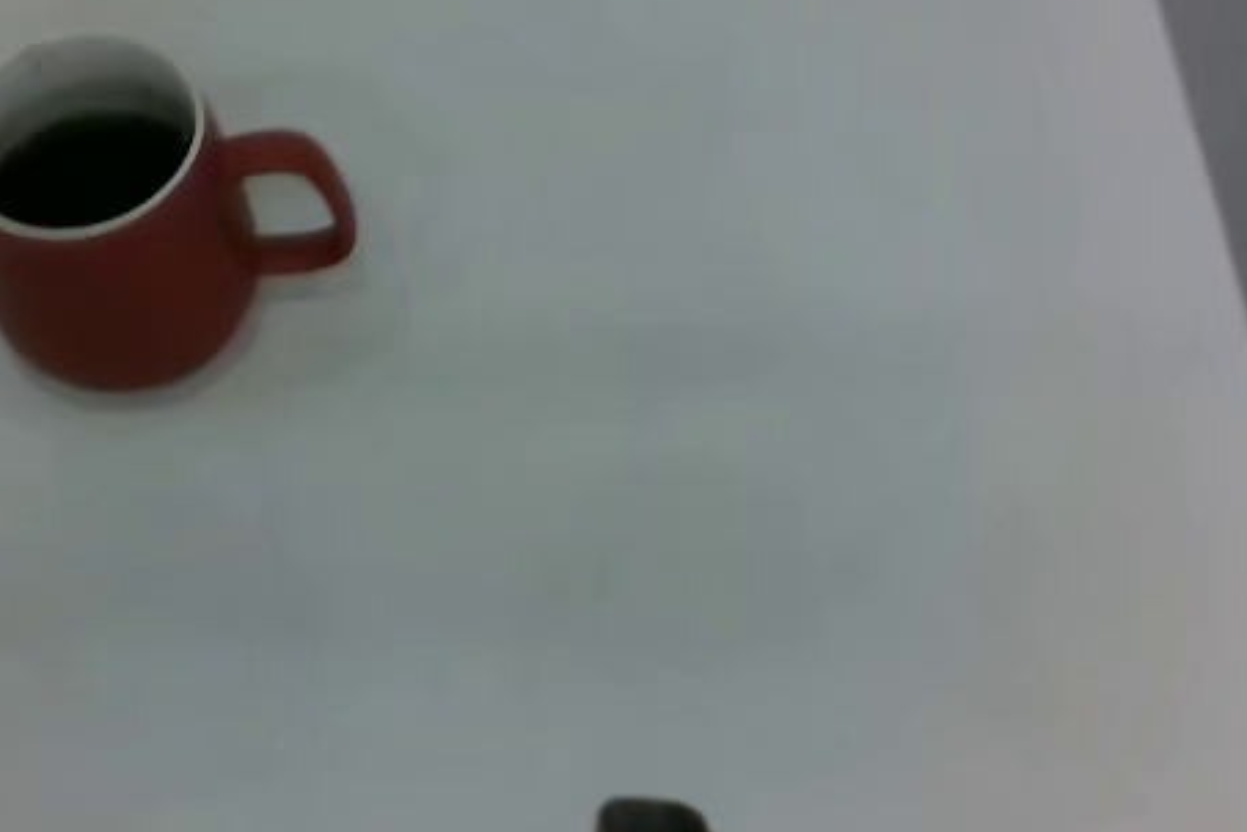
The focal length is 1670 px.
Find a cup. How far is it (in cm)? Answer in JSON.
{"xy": [108, 263], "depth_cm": 50.9}
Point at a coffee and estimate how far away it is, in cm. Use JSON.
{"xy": [86, 174], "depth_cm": 56.3}
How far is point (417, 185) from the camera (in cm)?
61.6
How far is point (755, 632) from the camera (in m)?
0.52
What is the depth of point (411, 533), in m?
0.55
